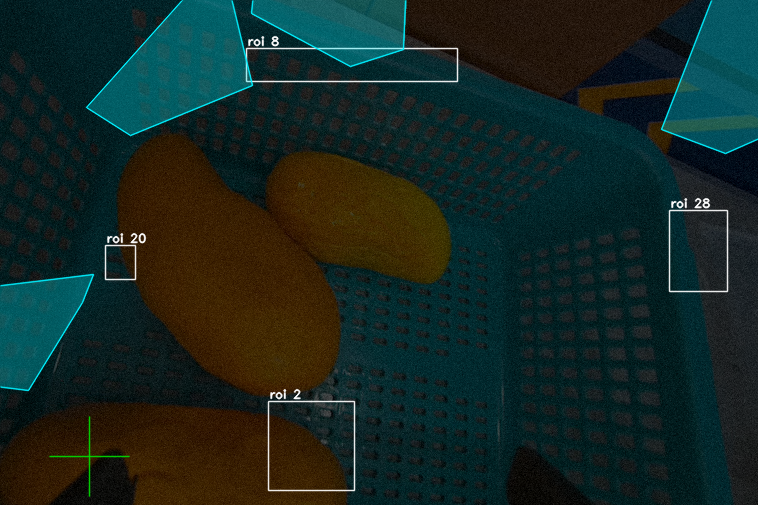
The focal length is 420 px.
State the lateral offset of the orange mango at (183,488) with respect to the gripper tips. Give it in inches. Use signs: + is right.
-2.1
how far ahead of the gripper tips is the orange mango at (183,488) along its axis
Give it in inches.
1.7
